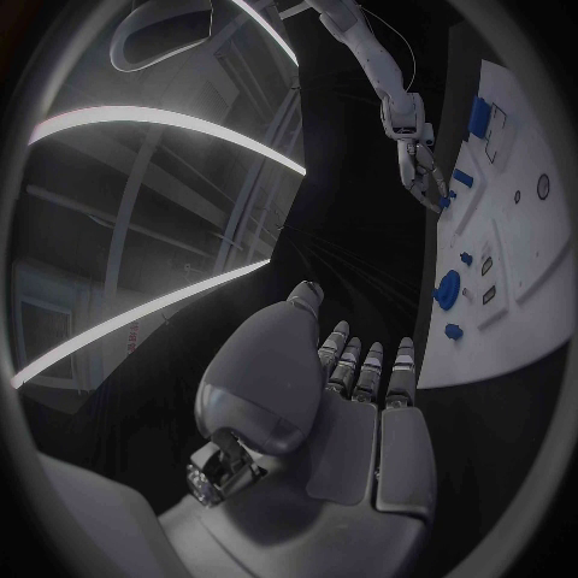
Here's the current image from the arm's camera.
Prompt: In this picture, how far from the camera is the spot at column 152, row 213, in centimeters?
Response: ~168.4 cm.

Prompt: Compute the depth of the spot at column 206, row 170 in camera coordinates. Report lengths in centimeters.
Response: ~218.7 cm.

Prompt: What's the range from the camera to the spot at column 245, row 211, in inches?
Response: ~105.4 in.

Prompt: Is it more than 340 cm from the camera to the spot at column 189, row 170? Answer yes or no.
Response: No.

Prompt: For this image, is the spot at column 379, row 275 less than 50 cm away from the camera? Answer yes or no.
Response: No.

